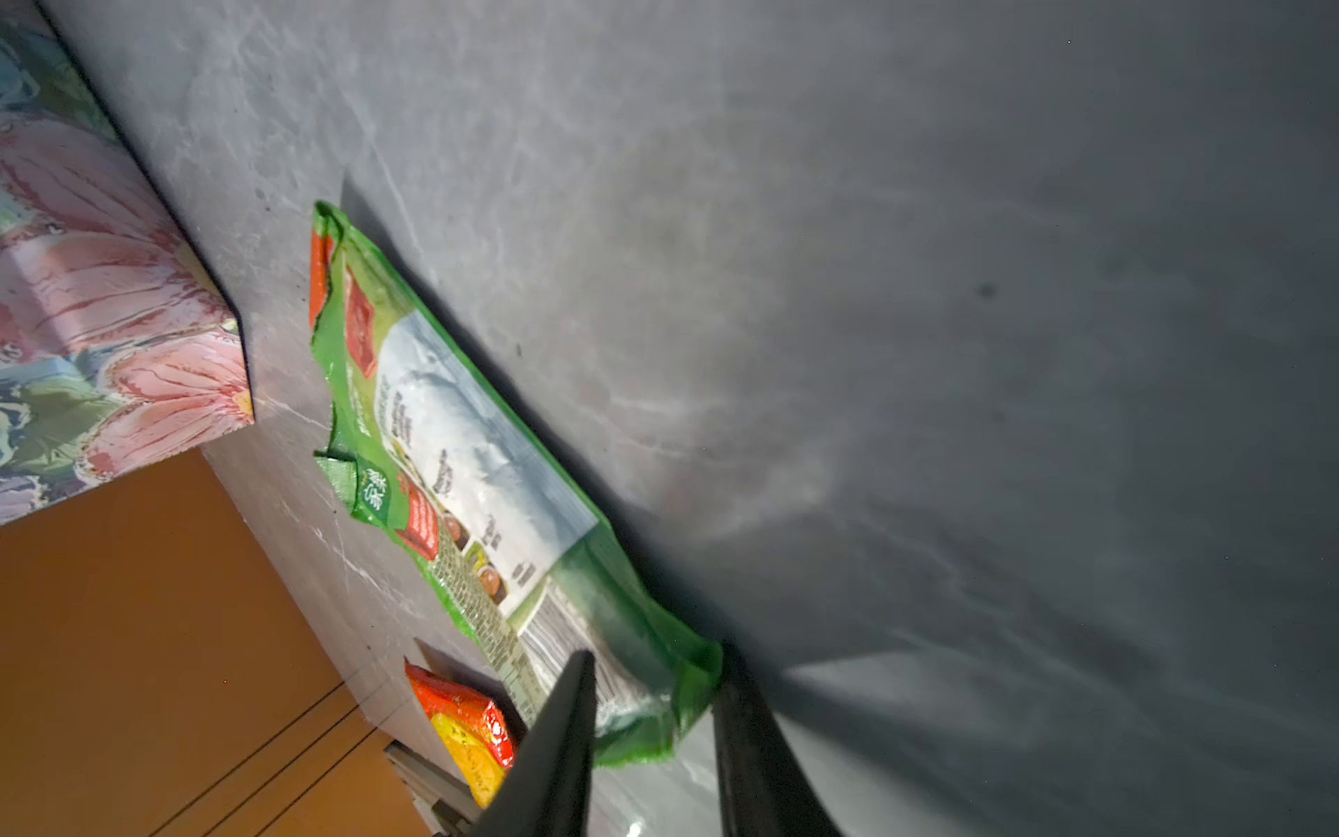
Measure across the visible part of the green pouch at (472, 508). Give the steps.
Actual span ~ 13.9 cm
Edges: (312, 321), (674, 744)
Span in pixels = sqrt((674 - 312)**2 + (744 - 321)**2) = 557 px
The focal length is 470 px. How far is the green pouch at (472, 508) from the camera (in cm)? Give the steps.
Distance = focal length * actual span / span in pixels = 470 * 13.9 / 557 = 11.7 cm
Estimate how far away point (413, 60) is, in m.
0.085
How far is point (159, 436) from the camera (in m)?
0.255
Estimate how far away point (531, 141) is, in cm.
7.5
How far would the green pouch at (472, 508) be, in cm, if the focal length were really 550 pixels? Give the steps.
Distance = focal length * actual span / span in pixels = 550 * 13.9 / 557 = 13.7 cm
